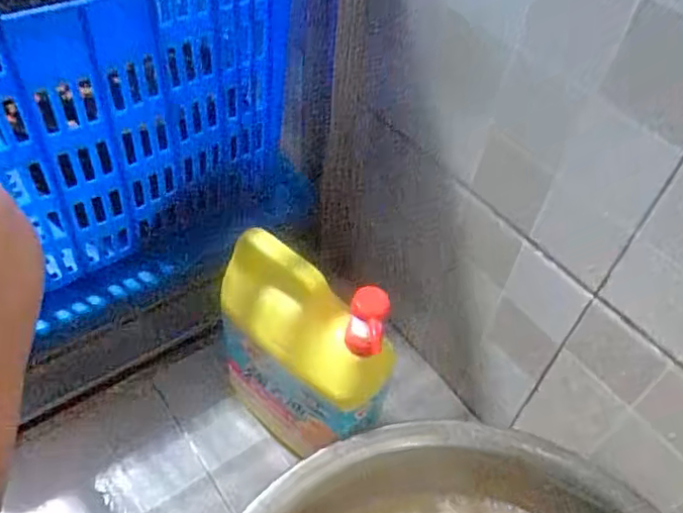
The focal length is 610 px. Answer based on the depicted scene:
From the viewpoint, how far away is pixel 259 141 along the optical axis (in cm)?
60.1

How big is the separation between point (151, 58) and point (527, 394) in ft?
1.54

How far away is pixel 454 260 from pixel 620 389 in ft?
0.65

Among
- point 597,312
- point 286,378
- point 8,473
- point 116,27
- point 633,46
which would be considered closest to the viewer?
point 633,46

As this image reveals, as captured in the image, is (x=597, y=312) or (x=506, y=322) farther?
(x=506, y=322)

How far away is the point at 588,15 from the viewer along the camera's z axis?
15.61 inches

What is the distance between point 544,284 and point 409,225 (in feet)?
0.57

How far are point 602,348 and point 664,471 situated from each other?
0.11 metres

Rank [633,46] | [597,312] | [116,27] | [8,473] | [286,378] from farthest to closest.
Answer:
[8,473]
[286,378]
[597,312]
[116,27]
[633,46]

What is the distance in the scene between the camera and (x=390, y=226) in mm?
687

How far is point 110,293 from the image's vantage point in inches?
23.43

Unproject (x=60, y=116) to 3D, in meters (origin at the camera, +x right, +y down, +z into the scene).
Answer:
(-0.204, -0.102, 0.441)

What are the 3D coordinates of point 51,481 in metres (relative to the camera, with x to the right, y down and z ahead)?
(-0.306, 0.237, 0.640)

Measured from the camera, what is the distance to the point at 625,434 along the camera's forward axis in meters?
0.53

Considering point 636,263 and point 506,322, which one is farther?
point 506,322

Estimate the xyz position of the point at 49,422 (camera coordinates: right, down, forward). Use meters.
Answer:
(-0.327, 0.186, 0.680)

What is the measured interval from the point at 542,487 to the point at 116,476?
0.44 metres

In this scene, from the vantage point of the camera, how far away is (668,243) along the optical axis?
0.42m

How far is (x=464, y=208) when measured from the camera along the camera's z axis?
0.58m

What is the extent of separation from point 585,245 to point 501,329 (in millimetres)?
162

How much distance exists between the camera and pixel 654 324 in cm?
45.8

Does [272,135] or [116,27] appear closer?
[116,27]

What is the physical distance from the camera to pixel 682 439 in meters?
0.48
